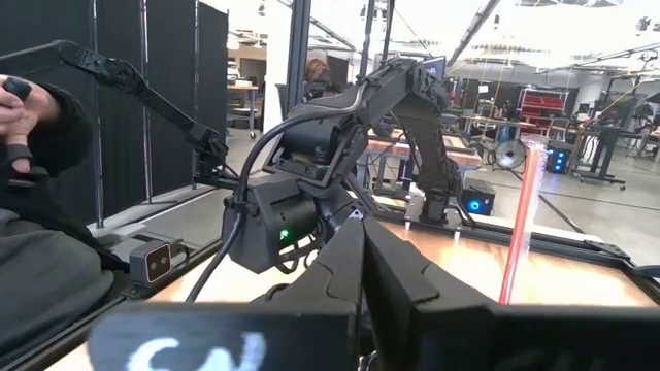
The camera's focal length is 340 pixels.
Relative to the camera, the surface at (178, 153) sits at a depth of 9.6 feet.
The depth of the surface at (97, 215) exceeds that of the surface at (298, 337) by 7.2 feet.
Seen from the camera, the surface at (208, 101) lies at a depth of 10.5 feet.
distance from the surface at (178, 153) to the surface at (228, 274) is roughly 9.0 feet
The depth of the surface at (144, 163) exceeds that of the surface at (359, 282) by 8.3 feet.
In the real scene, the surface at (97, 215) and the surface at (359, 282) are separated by 8.8 feet, point to point.
